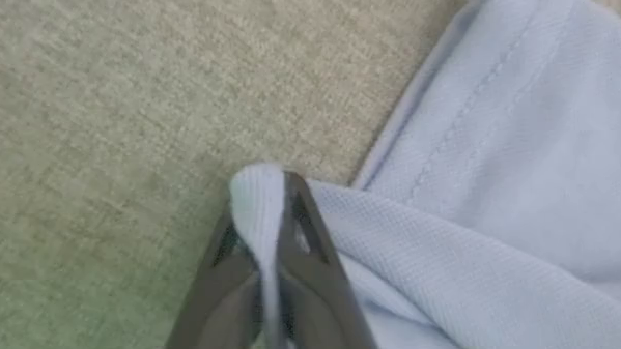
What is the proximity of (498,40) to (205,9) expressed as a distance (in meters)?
0.066

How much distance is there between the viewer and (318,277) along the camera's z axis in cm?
8.0

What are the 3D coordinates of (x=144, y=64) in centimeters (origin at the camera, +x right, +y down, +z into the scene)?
(-3.2, -2.2, 9.5)

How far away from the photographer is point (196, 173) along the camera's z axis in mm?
99

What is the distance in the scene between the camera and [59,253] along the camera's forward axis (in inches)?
3.57

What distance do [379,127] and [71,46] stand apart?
0.066 metres

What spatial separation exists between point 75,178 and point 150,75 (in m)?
0.025

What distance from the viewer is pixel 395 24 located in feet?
0.379

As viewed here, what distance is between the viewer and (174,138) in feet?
0.320

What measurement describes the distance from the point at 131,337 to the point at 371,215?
5.5 centimetres

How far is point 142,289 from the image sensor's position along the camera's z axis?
97 millimetres

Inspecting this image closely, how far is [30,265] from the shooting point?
0.089 meters

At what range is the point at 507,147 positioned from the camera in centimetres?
12.2

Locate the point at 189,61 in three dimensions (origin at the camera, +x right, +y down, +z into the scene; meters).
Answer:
(-0.024, -0.023, 0.098)

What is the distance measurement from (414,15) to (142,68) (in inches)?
2.46

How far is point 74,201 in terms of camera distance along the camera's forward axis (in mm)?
91

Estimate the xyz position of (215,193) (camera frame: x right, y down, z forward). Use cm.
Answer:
(-1.9, 0.4, 10.1)

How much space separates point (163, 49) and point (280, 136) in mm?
30
